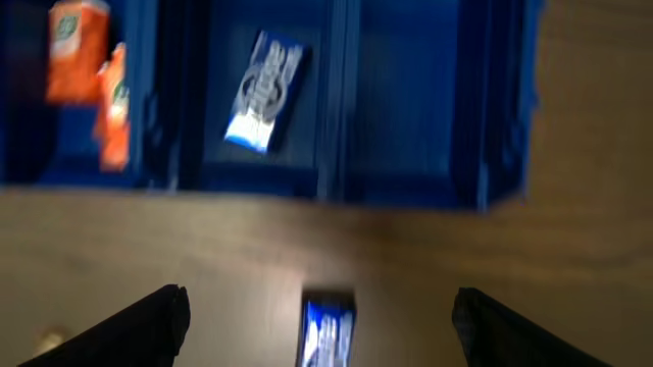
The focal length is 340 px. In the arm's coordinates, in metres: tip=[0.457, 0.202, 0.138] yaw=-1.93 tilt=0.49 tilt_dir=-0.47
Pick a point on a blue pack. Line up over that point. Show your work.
Blue pack: pixel (270, 80)
Where the gripper would land: (315, 224)
Offset right in the image ≈ -0.032 m
Offset up in the image ≈ 0.098 m
Image right, in the arm's axes = (cos(yaw), sin(yaw)) = (cos(-1.93), sin(-1.93)) = (-0.352, -0.936)
Image up, in the arm's axes = (-sin(yaw), cos(yaw)) = (0.936, -0.352)
Move = offset right * image right + offset up * image up = -0.032 * (-0.352, -0.936) + 0.098 * (0.936, -0.352) = (0.103, -0.005) m
Goal = tip + move = (0.457, 0.202) + (0.103, -0.005) = (0.560, 0.197) m
Length of the move = sqrt(0.103^2 + (-0.005)^2) = 0.103 m
Lined up before the move (within 0.02 m)? 0.103 >= 0.02, so no
